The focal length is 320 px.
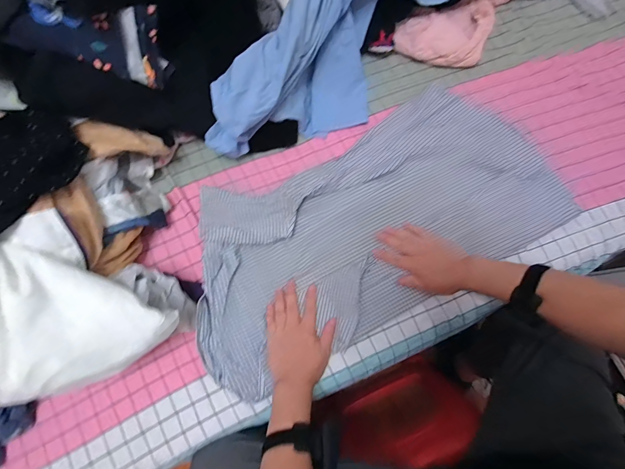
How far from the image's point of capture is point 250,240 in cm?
59.5

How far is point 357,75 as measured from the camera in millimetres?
659

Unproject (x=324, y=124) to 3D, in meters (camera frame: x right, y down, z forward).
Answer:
(0.026, -0.234, 0.681)

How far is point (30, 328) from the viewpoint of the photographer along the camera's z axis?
381 mm

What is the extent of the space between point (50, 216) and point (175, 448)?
0.41 m

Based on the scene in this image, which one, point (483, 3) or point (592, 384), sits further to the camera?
point (483, 3)

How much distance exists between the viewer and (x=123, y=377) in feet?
1.79

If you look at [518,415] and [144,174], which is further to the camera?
[144,174]

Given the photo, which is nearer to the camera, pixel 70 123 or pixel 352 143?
pixel 70 123

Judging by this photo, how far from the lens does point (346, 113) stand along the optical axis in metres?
0.68

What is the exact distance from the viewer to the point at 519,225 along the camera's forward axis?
23.80 inches

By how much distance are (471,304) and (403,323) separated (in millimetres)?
130

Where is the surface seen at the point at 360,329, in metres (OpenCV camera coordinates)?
(0.087, 0.169, 0.570)

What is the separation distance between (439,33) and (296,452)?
810 millimetres

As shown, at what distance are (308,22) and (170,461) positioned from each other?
0.78 metres

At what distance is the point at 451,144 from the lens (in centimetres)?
64.7

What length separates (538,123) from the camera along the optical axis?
0.67 meters

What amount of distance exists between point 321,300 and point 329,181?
0.23 m

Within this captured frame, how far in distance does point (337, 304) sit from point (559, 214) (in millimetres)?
458

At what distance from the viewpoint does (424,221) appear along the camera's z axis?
0.62 meters

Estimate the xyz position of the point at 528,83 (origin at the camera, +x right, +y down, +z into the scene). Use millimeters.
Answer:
(478, -335, 706)

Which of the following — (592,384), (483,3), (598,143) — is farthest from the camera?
(483,3)

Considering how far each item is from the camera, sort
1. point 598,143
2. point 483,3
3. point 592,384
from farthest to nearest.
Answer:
point 483,3 → point 598,143 → point 592,384
